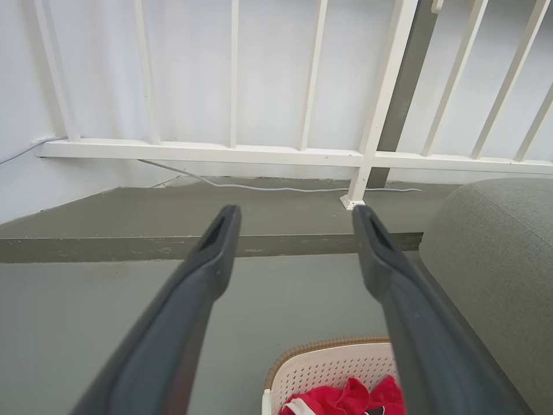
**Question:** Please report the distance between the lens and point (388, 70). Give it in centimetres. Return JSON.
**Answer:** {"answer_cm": 68.8}

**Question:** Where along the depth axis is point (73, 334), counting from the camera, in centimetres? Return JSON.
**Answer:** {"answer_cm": 55.9}

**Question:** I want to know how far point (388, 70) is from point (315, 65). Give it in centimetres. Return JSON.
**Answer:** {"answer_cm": 19.0}

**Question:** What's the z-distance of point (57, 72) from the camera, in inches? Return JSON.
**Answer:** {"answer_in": 23.4}

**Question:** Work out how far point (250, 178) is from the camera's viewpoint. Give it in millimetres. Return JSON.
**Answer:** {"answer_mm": 1017}

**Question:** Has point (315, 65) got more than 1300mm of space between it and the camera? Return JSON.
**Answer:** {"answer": false}

